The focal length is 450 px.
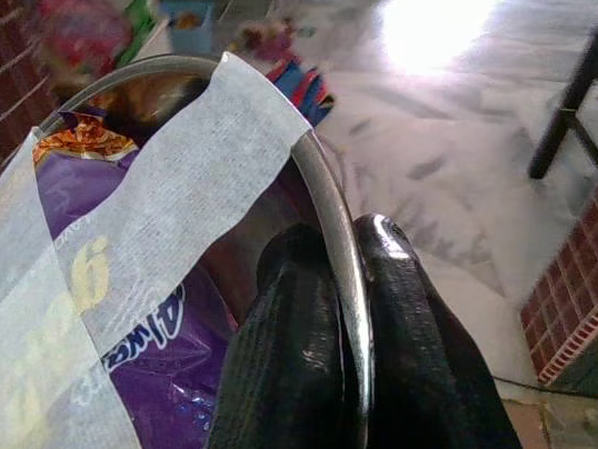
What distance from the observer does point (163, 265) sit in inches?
3.98

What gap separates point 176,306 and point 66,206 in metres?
0.046

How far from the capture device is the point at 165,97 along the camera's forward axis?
0.134 m

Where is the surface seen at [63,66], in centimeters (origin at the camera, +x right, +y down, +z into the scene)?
(-45.4, -30.6, 86.5)

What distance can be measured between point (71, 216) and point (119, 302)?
3.2 cm

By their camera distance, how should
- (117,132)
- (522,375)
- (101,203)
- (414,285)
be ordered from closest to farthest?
(414,285), (101,203), (117,132), (522,375)

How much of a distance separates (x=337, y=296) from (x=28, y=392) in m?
0.085

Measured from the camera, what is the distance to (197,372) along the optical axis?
9.8 cm

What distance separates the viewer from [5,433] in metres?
0.109

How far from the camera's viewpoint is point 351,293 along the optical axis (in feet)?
0.224

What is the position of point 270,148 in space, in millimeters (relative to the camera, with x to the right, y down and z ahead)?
(-6, -15, 90)

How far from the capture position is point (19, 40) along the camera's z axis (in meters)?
0.612

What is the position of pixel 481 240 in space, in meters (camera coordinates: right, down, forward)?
(0.438, 0.039, 1.086)

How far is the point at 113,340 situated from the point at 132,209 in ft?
0.099

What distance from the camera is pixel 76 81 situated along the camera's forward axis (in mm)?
885

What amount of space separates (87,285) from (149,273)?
1.9 centimetres

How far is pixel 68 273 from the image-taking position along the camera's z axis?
11.3 centimetres

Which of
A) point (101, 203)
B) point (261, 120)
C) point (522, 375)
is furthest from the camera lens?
point (522, 375)

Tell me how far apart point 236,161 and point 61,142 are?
7.2cm

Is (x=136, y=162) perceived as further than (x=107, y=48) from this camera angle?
No

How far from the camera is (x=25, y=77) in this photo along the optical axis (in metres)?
0.627

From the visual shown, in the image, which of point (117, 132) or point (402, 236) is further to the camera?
point (117, 132)

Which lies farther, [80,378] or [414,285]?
[80,378]
